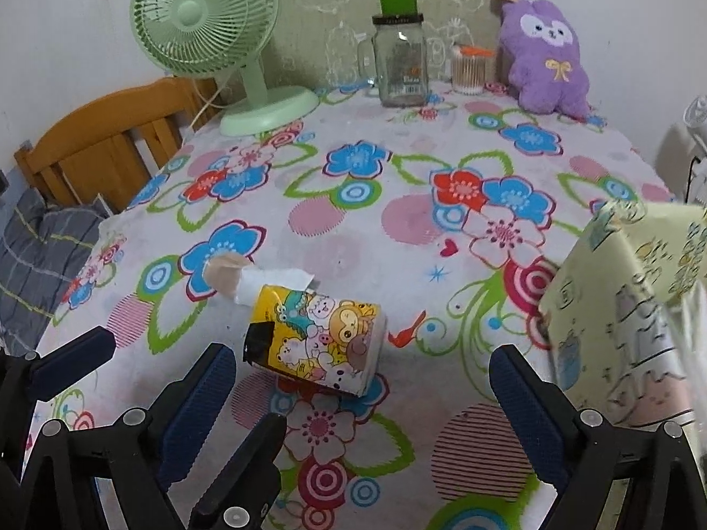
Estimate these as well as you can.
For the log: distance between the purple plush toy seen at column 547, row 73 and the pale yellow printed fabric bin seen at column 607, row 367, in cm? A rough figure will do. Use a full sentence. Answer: Taking depth into account, the purple plush toy seen at column 547, row 73 and the pale yellow printed fabric bin seen at column 607, row 367 are 44 cm apart.
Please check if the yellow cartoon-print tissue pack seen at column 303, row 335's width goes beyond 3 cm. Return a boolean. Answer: True
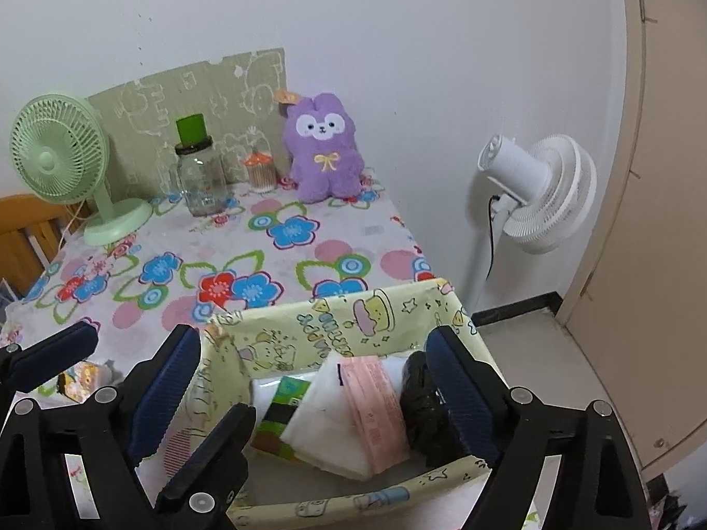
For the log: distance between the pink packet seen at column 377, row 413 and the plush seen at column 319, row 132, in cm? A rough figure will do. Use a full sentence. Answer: Taking depth into account, the pink packet seen at column 377, row 413 and the plush seen at column 319, row 132 are 48 cm apart.
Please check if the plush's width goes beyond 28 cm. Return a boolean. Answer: False
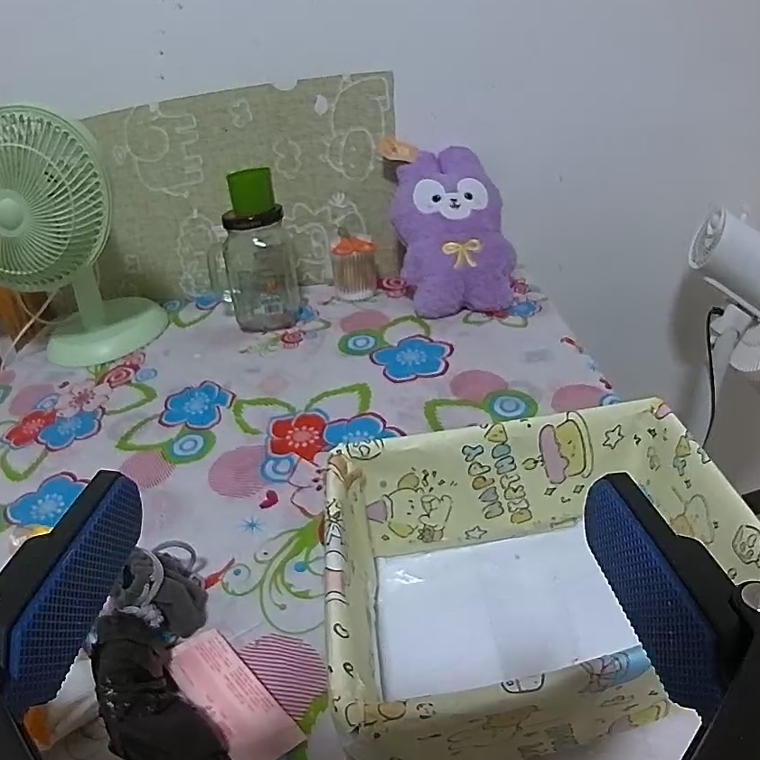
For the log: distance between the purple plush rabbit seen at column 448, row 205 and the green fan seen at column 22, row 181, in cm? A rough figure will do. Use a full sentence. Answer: Taking depth into account, the purple plush rabbit seen at column 448, row 205 and the green fan seen at column 22, row 181 are 48 cm apart.
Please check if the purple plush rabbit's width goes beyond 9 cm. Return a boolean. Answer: True
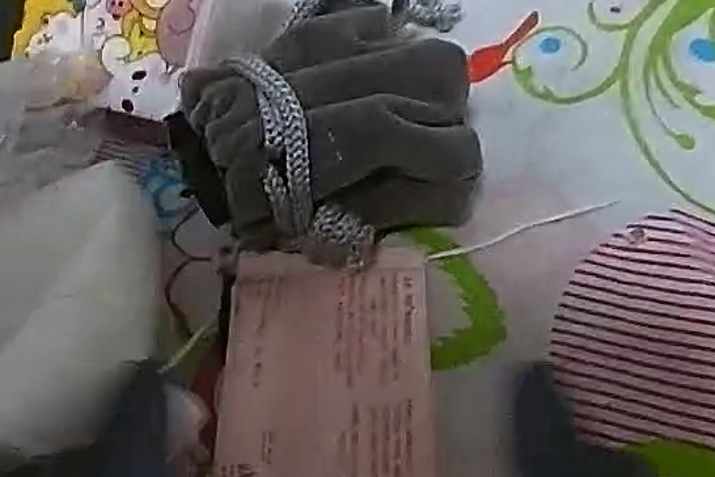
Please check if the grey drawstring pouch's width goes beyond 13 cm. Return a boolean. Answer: False
